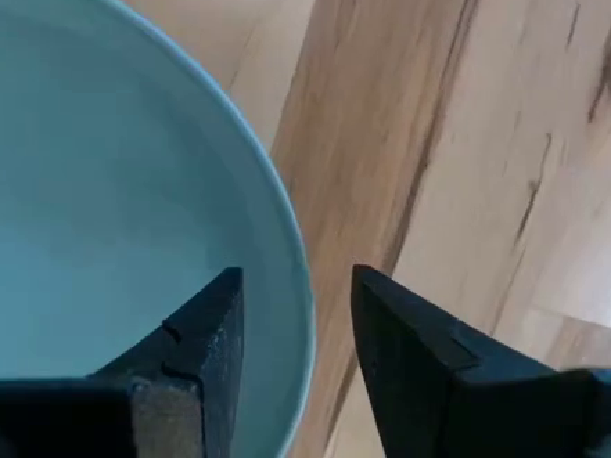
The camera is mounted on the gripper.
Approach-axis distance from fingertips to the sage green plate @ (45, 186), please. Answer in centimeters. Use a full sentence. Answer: The approach depth from the fingertips to the sage green plate @ (45, 186) is about 2.2 centimeters.
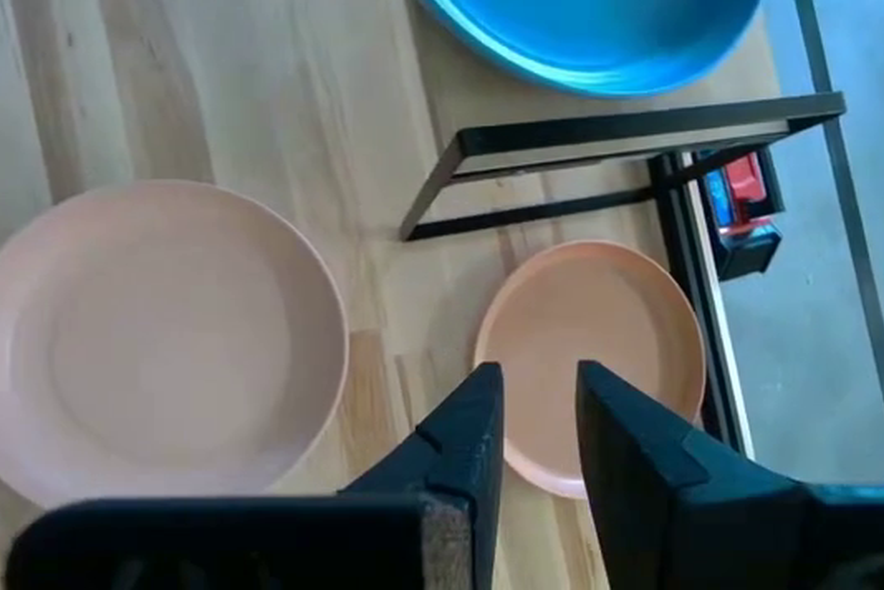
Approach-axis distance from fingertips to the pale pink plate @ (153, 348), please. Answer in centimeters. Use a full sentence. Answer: The approach depth from the fingertips to the pale pink plate @ (153, 348) is about 19.3 centimeters.
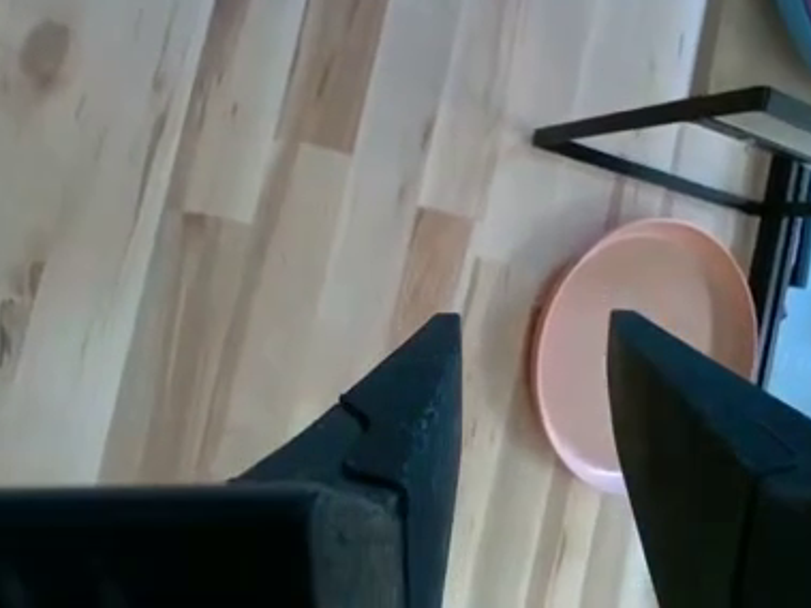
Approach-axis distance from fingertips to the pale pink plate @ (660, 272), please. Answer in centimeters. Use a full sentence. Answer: The approach depth from the fingertips to the pale pink plate @ (660, 272) is about 35.0 centimeters.
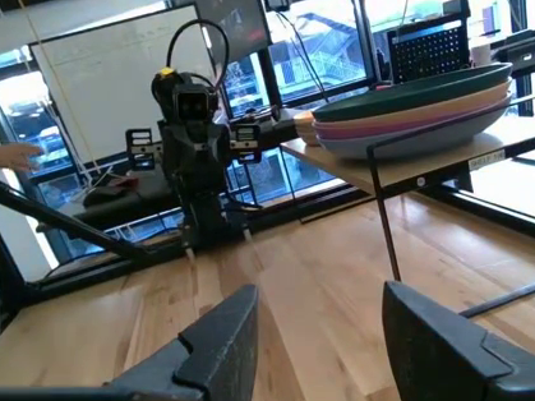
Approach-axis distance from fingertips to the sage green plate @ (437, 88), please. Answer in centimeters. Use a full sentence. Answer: The approach depth from the fingertips to the sage green plate @ (437, 88) is about 25.3 centimeters.
